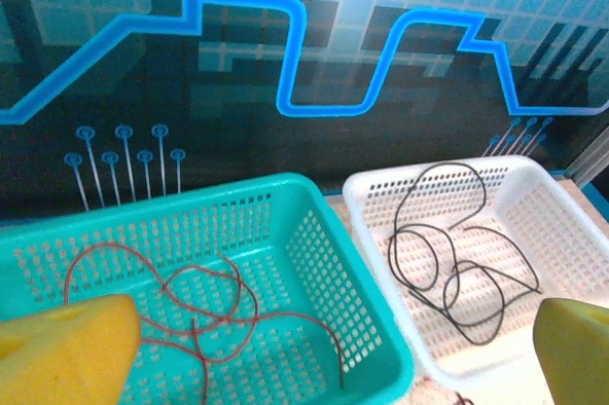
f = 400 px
| the teal basket at (273, 224) offset from the gripper tips along pointing direction | 34.6 cm |
| sideways offset of the teal basket at (273, 224) from fingertips | 7.7 cm left |
